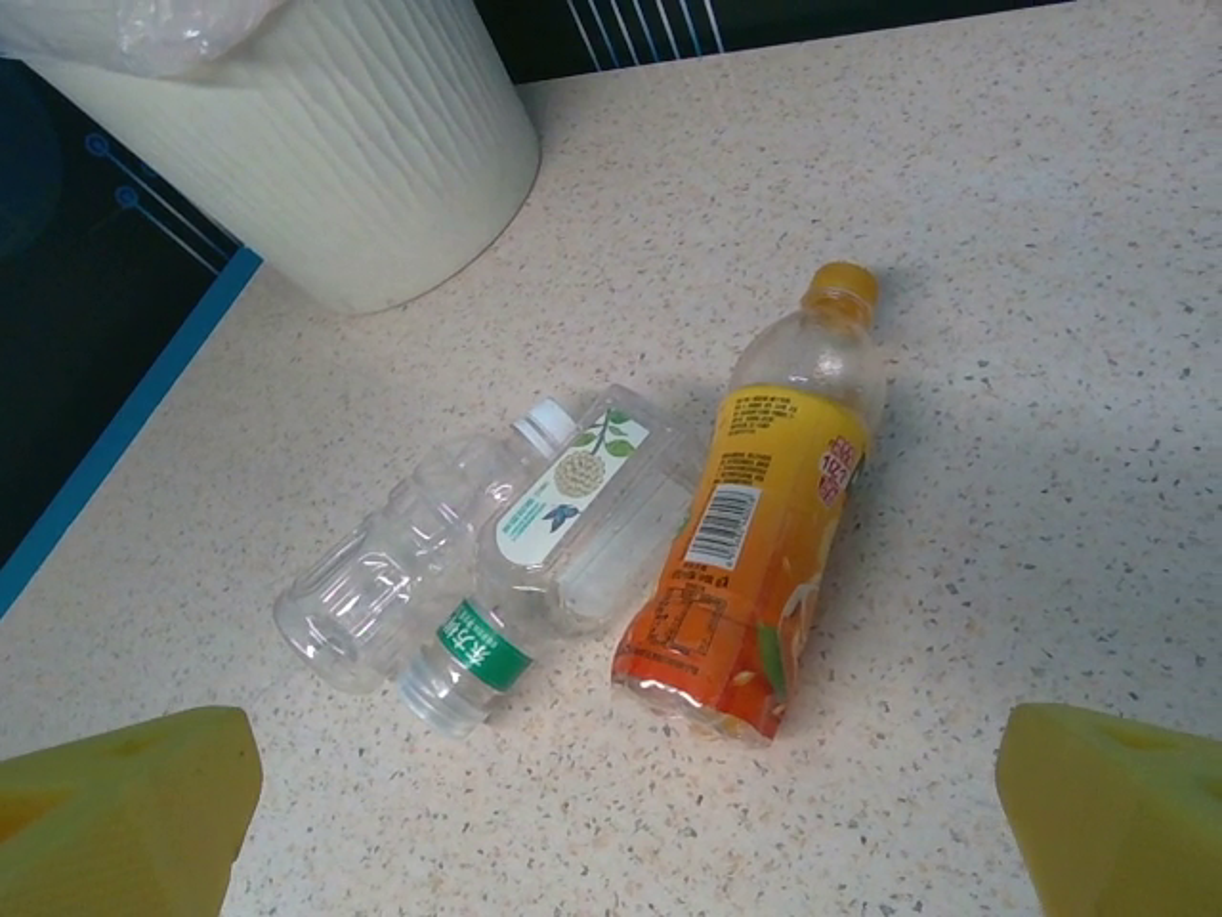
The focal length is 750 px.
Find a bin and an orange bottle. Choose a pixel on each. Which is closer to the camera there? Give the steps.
Bin: at (363, 153), depth: about 43.8 cm
Orange bottle: at (764, 554), depth: about 25.8 cm
Depths: 25.8 < 43.8
Closer to the camera: orange bottle
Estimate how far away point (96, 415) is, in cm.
64.7
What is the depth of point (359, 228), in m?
0.473
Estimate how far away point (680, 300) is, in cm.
42.0
